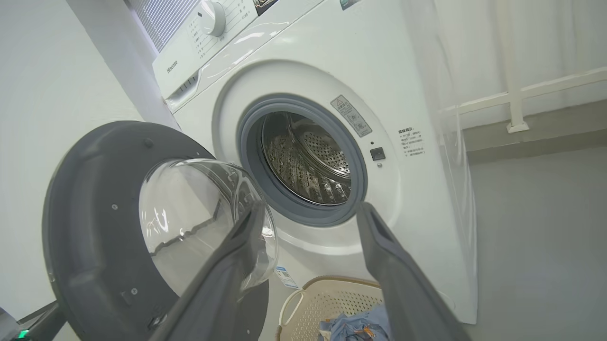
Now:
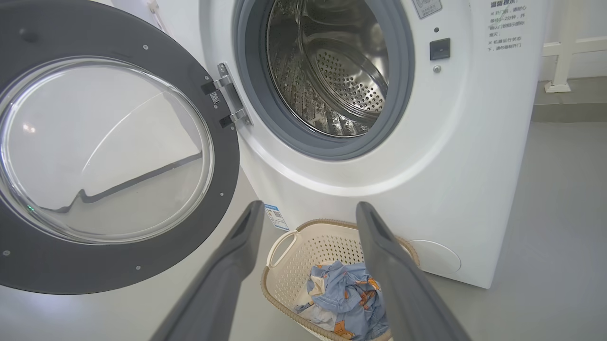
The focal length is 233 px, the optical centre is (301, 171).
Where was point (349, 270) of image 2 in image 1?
[348, 321]
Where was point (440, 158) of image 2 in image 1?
[399, 223]
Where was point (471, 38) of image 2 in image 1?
[393, 148]
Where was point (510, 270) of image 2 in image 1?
[492, 305]
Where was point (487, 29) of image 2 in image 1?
[401, 145]
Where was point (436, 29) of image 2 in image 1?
[372, 142]
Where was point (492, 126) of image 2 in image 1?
[424, 201]
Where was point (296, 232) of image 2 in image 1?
[302, 290]
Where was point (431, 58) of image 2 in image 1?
[374, 159]
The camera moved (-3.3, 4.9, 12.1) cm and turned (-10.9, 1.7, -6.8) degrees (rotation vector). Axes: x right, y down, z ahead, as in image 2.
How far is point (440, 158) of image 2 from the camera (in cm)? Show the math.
Match in image 1: (399, 223)
Lens distortion: small
With the camera's turn undone = (399, 223) rotated by (10.9, -1.7, 6.8) degrees = (384, 188)
Shift in x = 384 − 440 = -56 px
Pixels from centre = 384 − 301 = 83 px
Depth = (focal length × move right − pixels from centre × move ahead) / shift = (233 × (-3.3) − 83 × 12.1) / (-56) = (-768.9 − 1004.3) / (-56) = -1773.2 / (-56) = 31.7 cm
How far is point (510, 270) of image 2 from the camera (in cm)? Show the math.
Match in image 1: (492, 305)
Lens distortion: too large to triangulate
Estimated depth ≈ 43.4 cm
